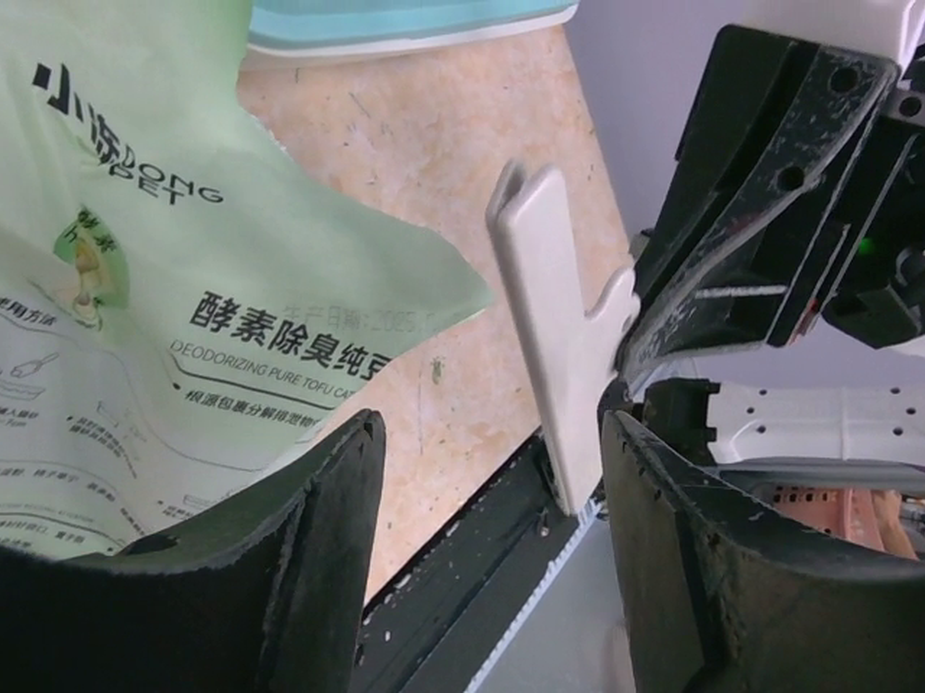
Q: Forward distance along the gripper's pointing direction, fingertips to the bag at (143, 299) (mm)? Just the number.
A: 39
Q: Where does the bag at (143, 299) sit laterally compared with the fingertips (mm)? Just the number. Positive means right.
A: -97
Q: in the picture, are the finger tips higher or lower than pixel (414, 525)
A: higher
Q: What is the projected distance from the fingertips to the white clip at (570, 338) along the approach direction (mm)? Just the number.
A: 20
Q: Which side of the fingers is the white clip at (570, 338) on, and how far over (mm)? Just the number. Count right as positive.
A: +19
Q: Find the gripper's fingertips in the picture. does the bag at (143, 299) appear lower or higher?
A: higher
